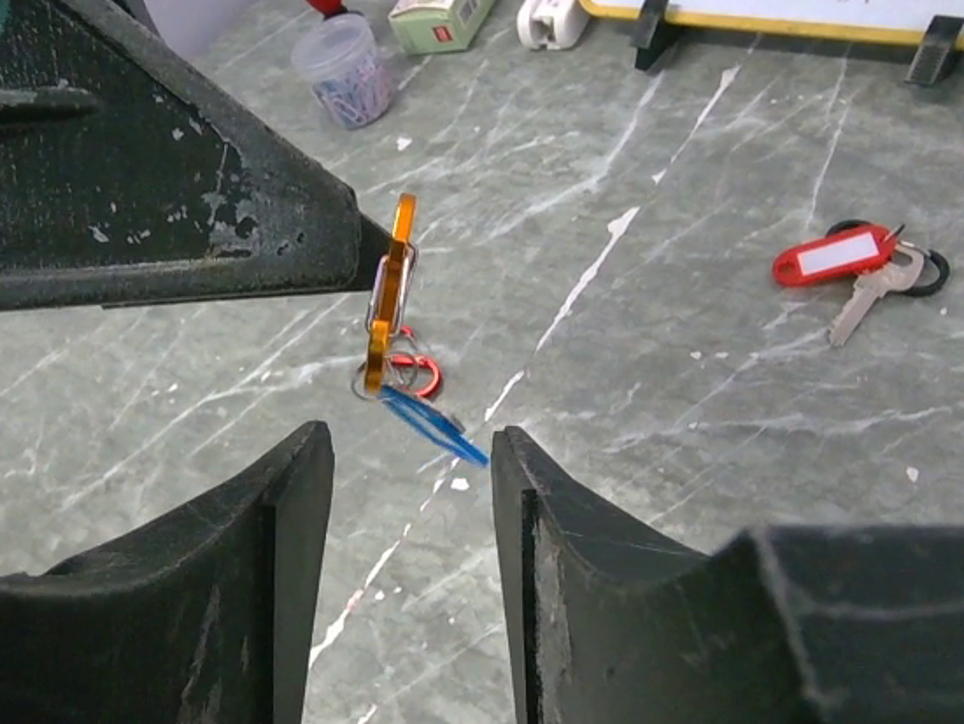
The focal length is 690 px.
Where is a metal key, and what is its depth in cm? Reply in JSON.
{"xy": [893, 277], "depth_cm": 28.8}
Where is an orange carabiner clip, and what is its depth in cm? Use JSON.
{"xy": [395, 298], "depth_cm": 13.1}
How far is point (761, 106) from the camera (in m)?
0.376
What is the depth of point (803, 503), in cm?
26.0
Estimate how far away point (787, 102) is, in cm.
37.1
